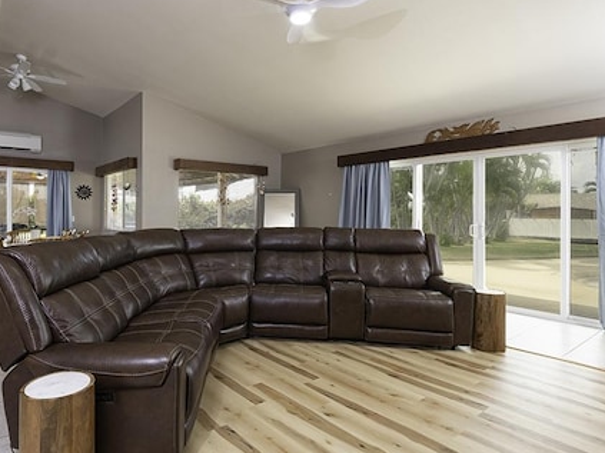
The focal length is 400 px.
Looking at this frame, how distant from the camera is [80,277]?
7.19ft

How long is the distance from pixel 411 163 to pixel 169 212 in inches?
145

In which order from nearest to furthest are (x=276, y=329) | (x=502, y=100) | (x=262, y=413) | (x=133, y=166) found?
(x=262, y=413) → (x=276, y=329) → (x=502, y=100) → (x=133, y=166)

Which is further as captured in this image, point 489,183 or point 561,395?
point 489,183

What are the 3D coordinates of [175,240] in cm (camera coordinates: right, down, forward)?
(-128, 14, 382)

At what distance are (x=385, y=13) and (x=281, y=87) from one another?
1.82 meters

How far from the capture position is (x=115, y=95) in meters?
6.11

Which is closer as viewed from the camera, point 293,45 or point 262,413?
point 262,413

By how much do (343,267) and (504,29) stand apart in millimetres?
2442

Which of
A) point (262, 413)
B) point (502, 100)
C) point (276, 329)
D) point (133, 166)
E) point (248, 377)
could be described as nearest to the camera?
point (262, 413)

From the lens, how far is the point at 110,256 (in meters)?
2.71

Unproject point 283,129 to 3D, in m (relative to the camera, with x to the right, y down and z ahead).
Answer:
(-0.34, -1.55, 6.43)

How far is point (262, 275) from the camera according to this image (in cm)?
408

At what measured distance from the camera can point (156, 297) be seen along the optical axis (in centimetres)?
310

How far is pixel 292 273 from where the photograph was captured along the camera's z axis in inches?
162

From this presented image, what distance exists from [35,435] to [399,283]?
3407 mm

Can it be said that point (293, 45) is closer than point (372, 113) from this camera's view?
Yes

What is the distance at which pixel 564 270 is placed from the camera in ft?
16.0

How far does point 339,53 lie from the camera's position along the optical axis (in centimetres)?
421

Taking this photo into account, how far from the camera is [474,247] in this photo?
5510 millimetres

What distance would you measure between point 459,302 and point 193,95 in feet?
14.4

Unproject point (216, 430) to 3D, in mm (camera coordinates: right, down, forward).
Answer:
(-454, 1065, 2016)

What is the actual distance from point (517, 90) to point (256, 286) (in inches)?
131
